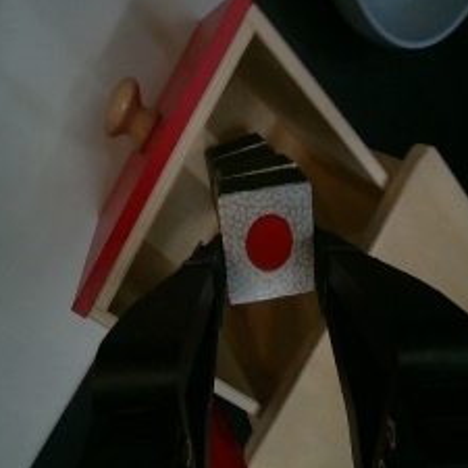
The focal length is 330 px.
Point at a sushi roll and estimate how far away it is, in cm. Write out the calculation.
Pixel: (263, 231)
Edge pixels: (220, 224), (310, 210)
Size in pixels = √((310 − 220)² + (224 − 210)²) = 91 px
True size ≈ 3.4 cm
Distance = focal length × true size ÷ size in pixels = 330 × 3.4 ÷ 91 = 12.3 cm
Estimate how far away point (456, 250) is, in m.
0.168
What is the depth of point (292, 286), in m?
0.130
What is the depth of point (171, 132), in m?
0.120
